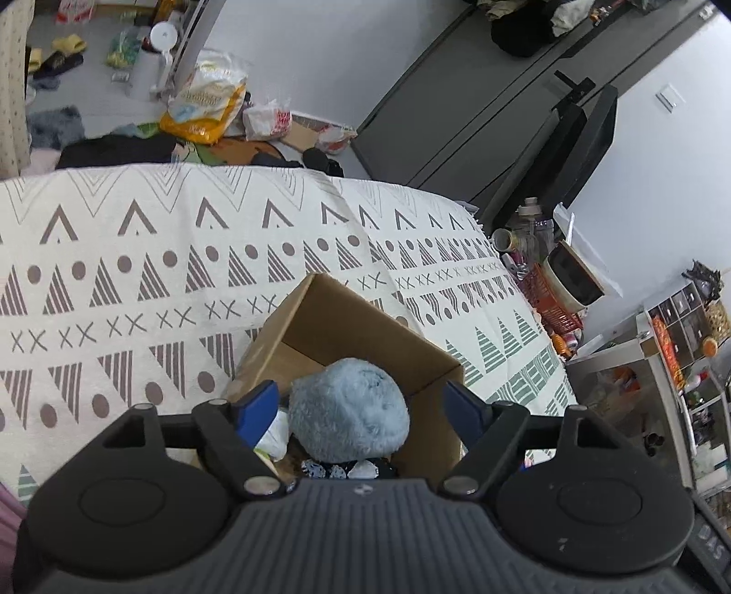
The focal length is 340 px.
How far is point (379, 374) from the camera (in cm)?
25.4
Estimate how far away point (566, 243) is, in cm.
61.9
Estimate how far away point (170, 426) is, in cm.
8.3
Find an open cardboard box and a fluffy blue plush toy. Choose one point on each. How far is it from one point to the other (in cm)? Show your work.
Open cardboard box: at (366, 325), depth ~ 27.2 cm
Fluffy blue plush toy: at (350, 411), depth ~ 21.8 cm
Offset in the image plane ~ 5.6 cm
Depth offset = 27.2 - 21.8 = 5.4 cm
Distance = sqrt(offset in the image plane**2 + depth offset**2) = sqrt(5.6**2 + 5.4**2) = 7.8 cm
